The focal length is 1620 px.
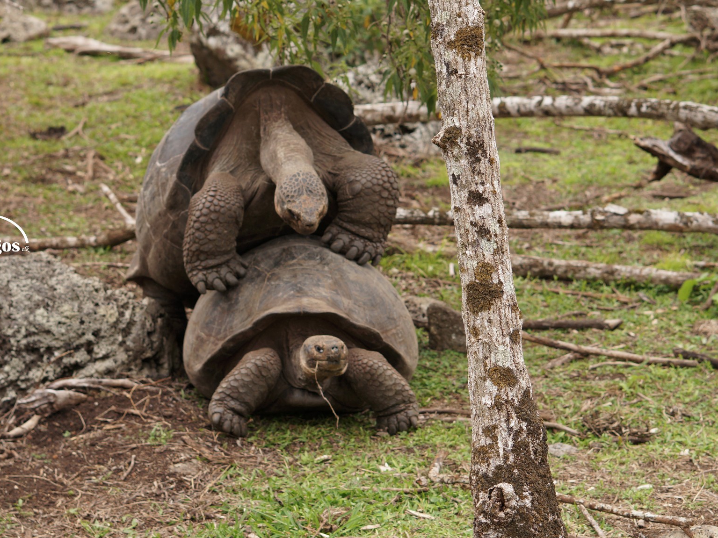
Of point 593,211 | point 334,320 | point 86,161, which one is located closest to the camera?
point 334,320

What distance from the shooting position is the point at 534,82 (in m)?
19.4

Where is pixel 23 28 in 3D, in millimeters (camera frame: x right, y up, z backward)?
(-4908, 3526, -23636)

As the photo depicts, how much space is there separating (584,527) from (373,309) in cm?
239

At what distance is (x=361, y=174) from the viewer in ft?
24.4

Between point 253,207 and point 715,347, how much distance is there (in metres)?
2.76

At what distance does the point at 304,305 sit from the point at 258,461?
73cm

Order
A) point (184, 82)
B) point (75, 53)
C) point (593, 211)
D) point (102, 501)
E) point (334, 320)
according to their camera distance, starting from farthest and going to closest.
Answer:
1. point (75, 53)
2. point (184, 82)
3. point (593, 211)
4. point (334, 320)
5. point (102, 501)

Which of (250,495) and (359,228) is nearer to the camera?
(250,495)

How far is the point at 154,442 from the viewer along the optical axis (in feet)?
22.2

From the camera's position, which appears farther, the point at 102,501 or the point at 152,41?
the point at 152,41

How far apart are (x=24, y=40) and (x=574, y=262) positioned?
47.2 feet

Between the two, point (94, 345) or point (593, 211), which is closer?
point (94, 345)

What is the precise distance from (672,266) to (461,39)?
6582 millimetres

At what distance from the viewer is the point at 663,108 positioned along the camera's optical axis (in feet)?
35.4

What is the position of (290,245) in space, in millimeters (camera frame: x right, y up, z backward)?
(-327, 112, -7744)

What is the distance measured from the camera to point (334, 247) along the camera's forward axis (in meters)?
7.64

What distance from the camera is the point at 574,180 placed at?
14.4 m

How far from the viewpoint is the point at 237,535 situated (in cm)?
529

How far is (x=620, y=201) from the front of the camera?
523 inches

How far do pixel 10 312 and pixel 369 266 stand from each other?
70.5 inches

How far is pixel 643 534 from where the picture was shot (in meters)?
5.08

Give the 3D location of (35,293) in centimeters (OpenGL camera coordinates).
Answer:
(-152, -12, -760)
